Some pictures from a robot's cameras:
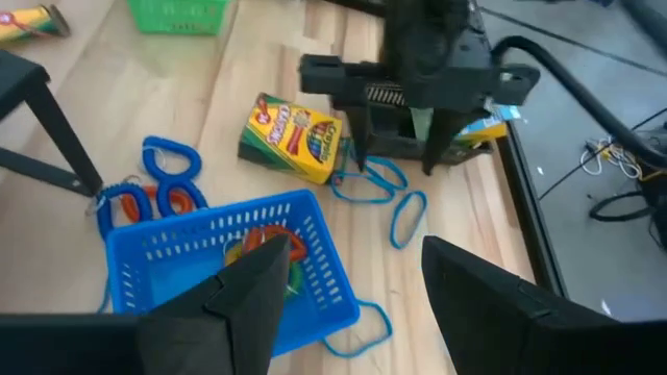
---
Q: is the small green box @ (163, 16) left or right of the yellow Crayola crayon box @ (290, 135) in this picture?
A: Left.
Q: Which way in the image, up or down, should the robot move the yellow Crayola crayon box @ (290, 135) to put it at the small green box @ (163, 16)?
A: Up.
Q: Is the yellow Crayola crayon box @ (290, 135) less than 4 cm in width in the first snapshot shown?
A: No.
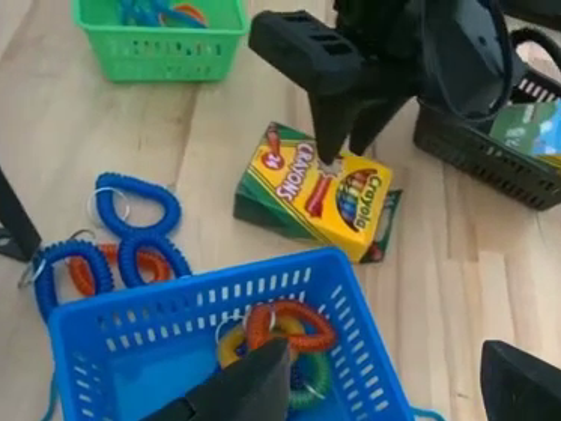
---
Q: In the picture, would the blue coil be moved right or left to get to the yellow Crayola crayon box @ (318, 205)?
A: Right.
